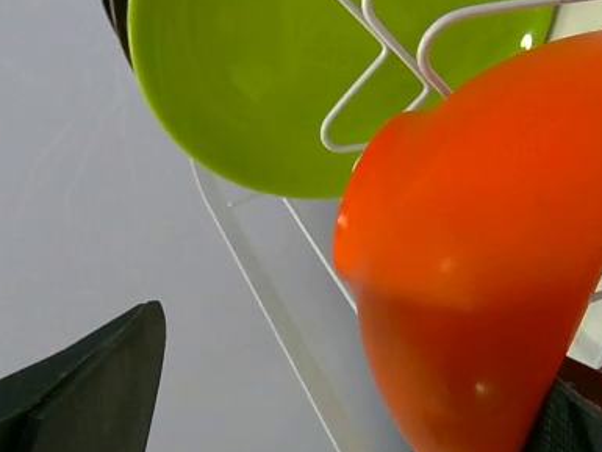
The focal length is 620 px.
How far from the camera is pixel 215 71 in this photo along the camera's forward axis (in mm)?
214

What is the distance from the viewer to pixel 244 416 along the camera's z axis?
1.645 feet

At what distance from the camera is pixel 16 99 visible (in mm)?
439

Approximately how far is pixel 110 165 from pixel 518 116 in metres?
0.401

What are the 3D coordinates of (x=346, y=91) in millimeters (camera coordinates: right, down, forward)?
(16, -48, 221)

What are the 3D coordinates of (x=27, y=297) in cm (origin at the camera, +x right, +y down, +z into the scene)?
(-19.7, 5.2, 44.5)

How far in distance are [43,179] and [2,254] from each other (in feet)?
0.198

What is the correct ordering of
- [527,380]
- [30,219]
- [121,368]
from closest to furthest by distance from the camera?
[527,380] < [121,368] < [30,219]

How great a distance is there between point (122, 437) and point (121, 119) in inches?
15.02

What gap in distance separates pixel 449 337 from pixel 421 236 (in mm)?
18

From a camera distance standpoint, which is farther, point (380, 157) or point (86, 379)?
point (380, 157)

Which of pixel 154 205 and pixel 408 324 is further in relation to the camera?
pixel 154 205

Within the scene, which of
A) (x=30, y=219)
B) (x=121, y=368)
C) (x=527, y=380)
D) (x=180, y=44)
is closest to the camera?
(x=527, y=380)

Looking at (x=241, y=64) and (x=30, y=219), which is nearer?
(x=241, y=64)

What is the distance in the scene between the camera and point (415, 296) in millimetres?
108

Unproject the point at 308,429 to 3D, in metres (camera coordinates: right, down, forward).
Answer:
(0.007, 0.172, 0.520)

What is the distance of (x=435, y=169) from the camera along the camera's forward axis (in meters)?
0.110

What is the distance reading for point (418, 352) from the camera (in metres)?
0.109

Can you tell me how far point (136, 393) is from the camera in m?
0.128

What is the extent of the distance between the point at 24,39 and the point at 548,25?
0.367 m

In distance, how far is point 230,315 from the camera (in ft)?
1.628

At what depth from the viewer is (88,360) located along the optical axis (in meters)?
0.107

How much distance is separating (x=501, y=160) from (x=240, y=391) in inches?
16.92
